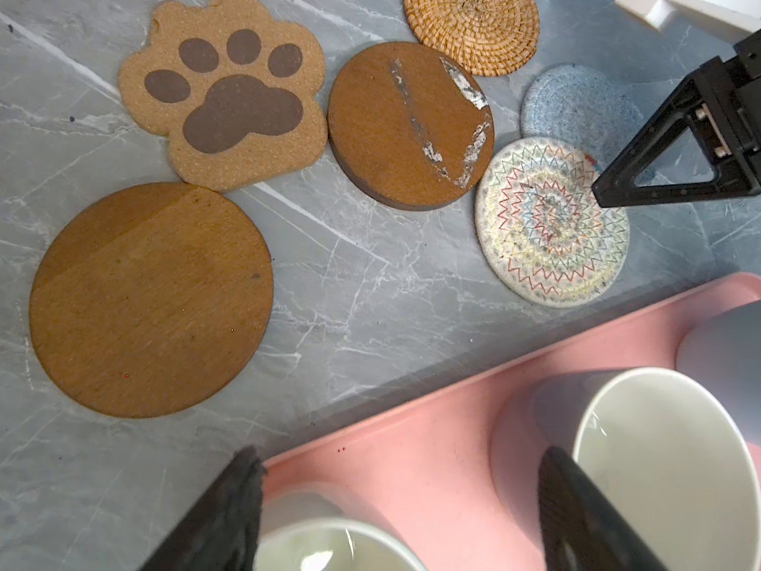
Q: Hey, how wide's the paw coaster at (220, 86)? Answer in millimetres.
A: 115 mm.
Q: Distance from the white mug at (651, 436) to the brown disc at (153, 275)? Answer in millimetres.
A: 261 mm.
